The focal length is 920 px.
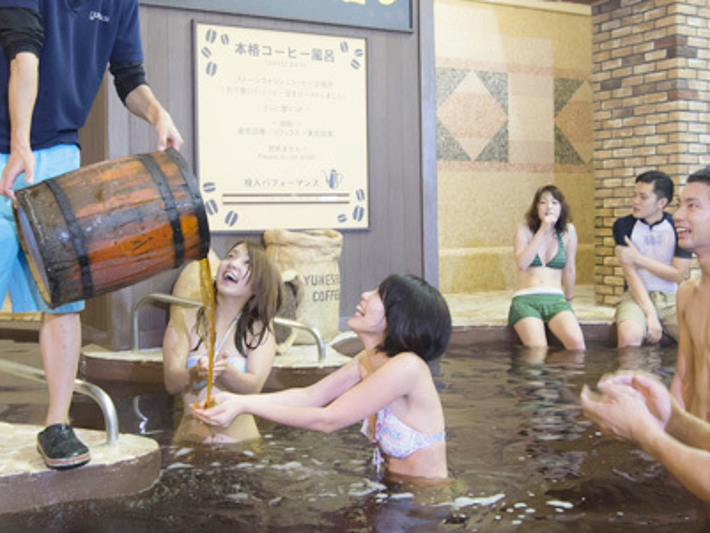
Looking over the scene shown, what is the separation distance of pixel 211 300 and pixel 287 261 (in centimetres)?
284

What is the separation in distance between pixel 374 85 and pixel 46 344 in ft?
14.0

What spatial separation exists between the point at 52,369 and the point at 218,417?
0.66 meters

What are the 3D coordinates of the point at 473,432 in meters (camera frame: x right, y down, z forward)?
(0.55, 0.77, 4.28)

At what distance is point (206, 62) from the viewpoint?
20.0ft

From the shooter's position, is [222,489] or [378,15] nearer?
[222,489]

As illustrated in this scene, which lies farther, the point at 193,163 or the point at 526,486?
the point at 193,163

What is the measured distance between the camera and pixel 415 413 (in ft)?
10.5

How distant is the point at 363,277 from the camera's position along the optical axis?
6810 mm

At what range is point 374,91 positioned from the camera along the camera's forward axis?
676cm

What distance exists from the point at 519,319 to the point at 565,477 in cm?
336

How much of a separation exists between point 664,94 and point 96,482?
6.94m

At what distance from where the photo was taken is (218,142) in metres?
6.20

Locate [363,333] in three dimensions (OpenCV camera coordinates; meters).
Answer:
(0.03, 0.23, 3.18)

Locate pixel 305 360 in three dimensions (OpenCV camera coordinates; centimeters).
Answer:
(-29, 55, 543)

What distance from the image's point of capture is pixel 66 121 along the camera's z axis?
3.01 meters

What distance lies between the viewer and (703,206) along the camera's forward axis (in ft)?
11.8

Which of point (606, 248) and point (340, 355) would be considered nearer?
point (340, 355)

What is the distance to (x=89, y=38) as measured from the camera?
3041 mm

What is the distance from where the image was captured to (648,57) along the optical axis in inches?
339

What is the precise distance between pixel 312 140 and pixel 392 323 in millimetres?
3614

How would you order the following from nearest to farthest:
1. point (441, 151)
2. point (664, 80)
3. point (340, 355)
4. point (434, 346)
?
point (434, 346), point (340, 355), point (664, 80), point (441, 151)

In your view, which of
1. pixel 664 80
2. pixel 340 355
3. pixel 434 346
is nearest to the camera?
pixel 434 346
